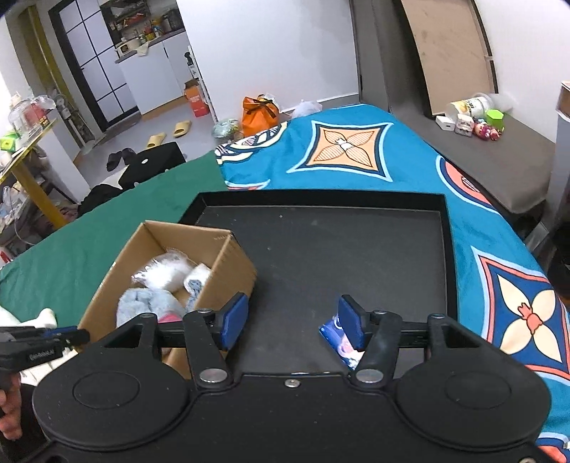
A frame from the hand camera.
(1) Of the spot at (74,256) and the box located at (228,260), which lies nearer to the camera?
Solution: The box located at (228,260)
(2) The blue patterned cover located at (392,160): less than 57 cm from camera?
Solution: Yes
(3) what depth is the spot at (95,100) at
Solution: 217.7 cm
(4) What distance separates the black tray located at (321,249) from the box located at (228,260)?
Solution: 13.8 cm
